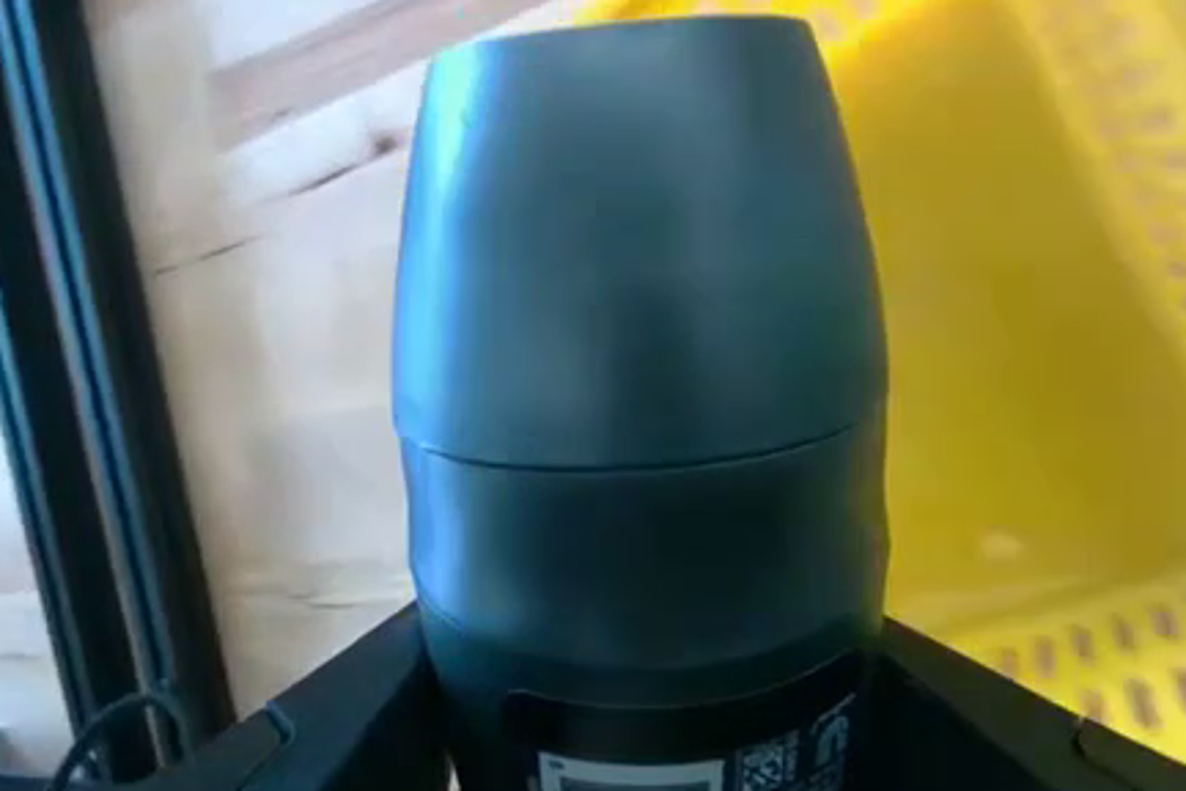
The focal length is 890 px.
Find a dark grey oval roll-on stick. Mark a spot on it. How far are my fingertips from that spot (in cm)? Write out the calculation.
Where the fingertips would meet: pixel (639, 656), depth ≈ 11.0 cm
Dark grey oval roll-on stick: pixel (641, 358), depth ≈ 6.6 cm
Forward = object depth - fingertip depth = 6.6 - 11.0 = -4.4 cm
Right of the fingertips ≈ -0.4 cm
Down from the fingertips ≈ -3.0 cm
Total distance = √(forward² + right² + down²) = √((-4.4)² + (-0.4)² + (-3.0)²) = 5.3 cm
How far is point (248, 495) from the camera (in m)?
0.31
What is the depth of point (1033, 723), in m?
0.07
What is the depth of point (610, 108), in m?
0.07
